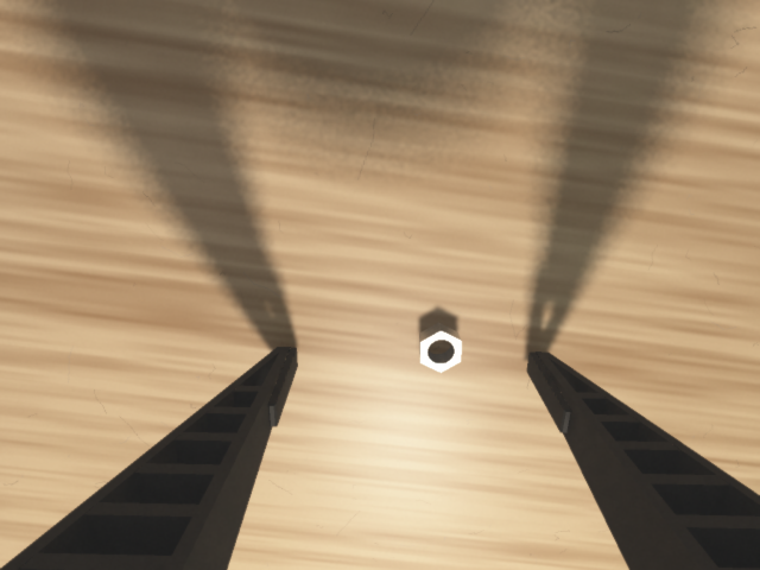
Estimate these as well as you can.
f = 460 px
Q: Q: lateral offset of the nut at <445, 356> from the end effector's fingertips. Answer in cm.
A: About 1.1 centimetres right, I think.
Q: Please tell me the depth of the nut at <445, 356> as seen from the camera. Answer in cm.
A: It's 15.2 centimetres away.
